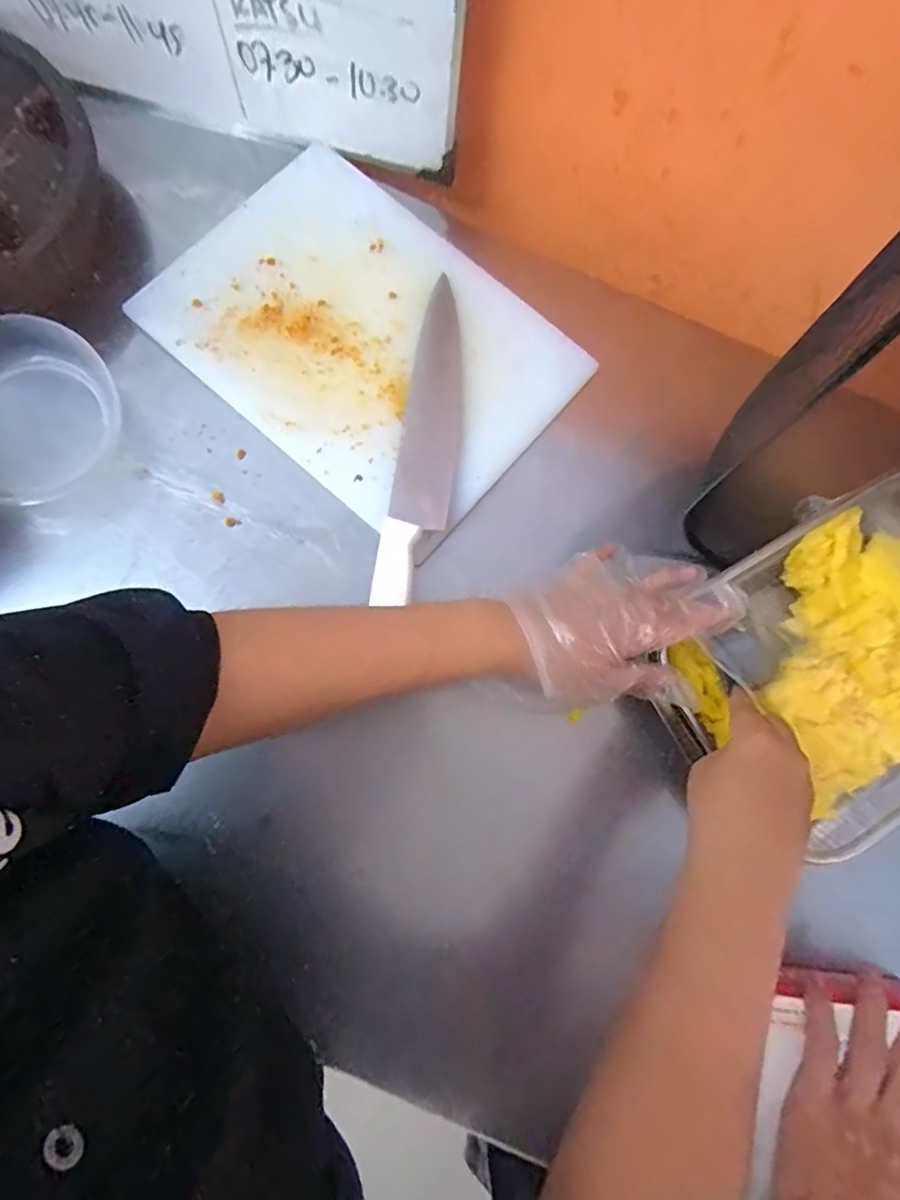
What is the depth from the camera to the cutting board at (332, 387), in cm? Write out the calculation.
Edges: (214, 226), (505, 474)
Actual size parallel to the image plane ≈ 34.4 cm
Size in the image = √((505 − 214)² + (474 − 226)²) = 382 px
Focal length ≈ 560 px
Depth = focal length × actual size / size in the image = 560 × 34.4 / 382 = 50.4 cm
